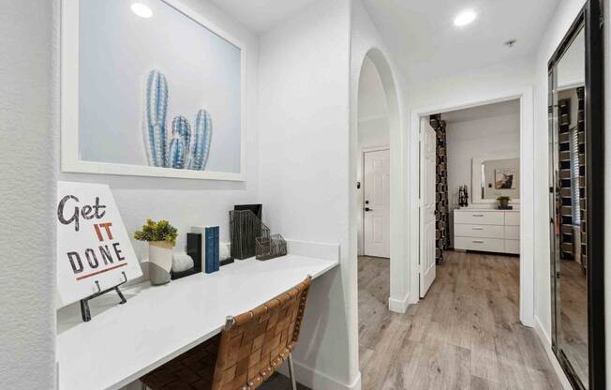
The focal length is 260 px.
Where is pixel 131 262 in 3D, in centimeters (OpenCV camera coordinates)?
(-70, 27, 107)

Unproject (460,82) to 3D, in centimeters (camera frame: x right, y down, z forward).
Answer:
(155, -113, 264)

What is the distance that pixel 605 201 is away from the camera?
1.10 meters

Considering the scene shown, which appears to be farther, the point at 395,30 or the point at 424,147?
the point at 424,147

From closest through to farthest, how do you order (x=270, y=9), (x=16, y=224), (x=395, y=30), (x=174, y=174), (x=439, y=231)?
1. (x=16, y=224)
2. (x=174, y=174)
3. (x=270, y=9)
4. (x=395, y=30)
5. (x=439, y=231)

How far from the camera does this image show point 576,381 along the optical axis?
1.40 metres

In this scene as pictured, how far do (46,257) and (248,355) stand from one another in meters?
0.69

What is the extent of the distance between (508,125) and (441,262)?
9.66 feet

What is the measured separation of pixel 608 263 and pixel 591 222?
0.57 feet

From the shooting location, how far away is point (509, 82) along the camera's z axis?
240cm

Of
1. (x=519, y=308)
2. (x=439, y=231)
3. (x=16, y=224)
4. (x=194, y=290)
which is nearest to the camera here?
(x=16, y=224)

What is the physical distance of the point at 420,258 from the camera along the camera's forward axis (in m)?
2.76

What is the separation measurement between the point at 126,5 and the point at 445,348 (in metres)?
2.83

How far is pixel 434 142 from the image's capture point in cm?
330

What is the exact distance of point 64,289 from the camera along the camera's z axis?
813 mm

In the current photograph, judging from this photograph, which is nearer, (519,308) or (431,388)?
(431,388)

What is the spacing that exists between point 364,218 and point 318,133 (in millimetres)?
3468

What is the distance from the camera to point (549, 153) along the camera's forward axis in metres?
1.86

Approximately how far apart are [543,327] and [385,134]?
323cm

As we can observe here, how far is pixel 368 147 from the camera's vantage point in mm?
4703

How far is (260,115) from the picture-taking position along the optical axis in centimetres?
191

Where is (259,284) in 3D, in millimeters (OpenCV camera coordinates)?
(-208, 402, 1184)

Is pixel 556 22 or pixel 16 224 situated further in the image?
pixel 556 22
